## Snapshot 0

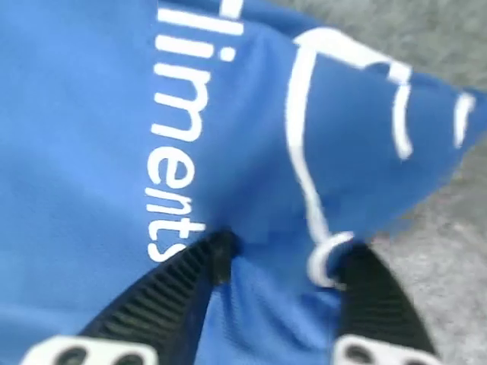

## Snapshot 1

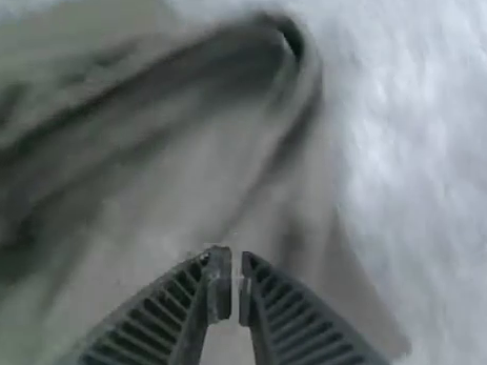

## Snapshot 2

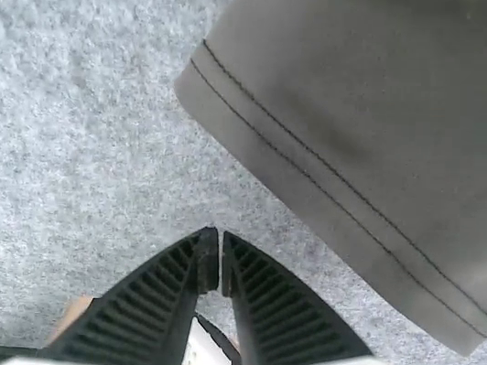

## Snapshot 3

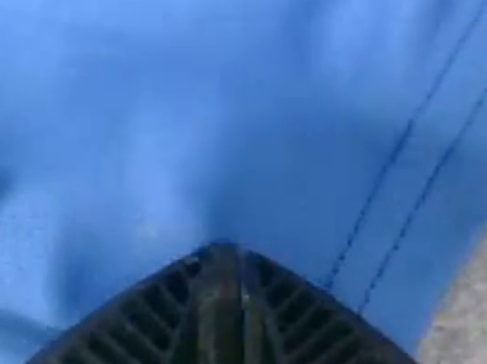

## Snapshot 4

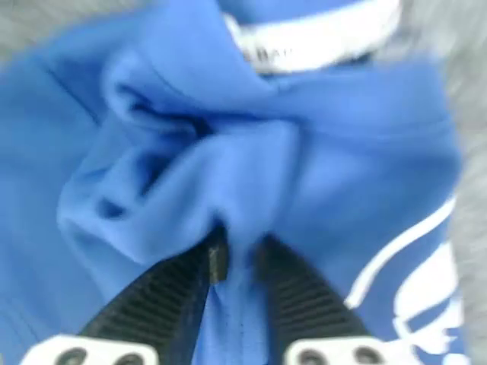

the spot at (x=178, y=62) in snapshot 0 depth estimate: 11 cm.
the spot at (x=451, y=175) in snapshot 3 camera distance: 12 cm.
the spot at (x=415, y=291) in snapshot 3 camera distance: 13 cm.
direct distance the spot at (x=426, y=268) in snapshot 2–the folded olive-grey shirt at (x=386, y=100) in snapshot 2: 9 cm.
